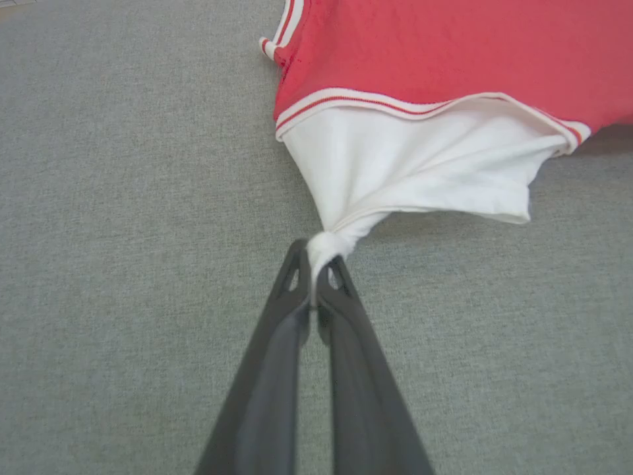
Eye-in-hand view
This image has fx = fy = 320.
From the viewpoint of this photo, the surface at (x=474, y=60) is 8.2 inches away.
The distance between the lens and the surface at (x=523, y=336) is 6.7 inches.
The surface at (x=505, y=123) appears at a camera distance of 7.1 inches.
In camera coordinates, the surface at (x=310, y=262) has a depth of 3.6 inches.
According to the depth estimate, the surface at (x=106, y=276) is 6.9 inches from the camera.
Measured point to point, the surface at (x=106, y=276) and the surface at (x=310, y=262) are 5.7 inches apart.
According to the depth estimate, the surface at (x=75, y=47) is 9.4 inches from the camera.
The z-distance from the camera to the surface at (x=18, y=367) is 6.3 inches.
